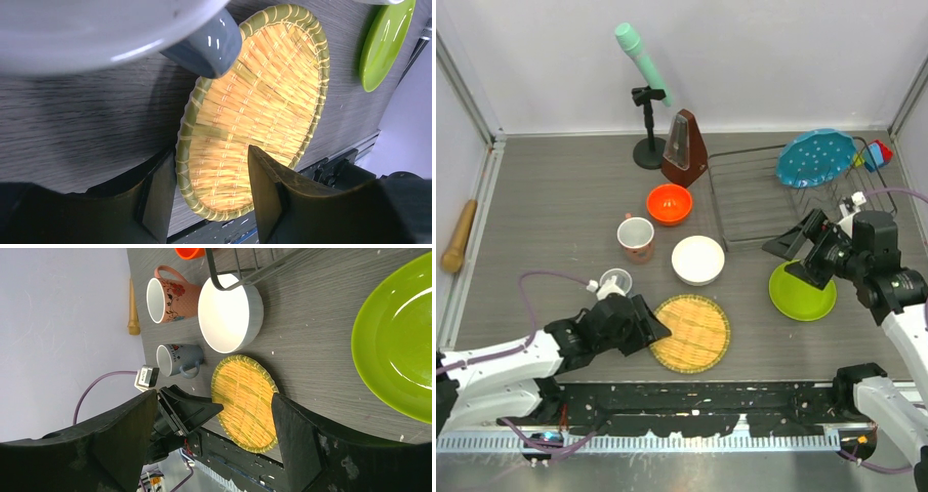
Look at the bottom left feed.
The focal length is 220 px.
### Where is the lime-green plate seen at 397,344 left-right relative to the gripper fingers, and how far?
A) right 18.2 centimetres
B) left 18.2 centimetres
A

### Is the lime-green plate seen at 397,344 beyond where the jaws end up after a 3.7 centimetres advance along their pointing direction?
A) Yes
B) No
A

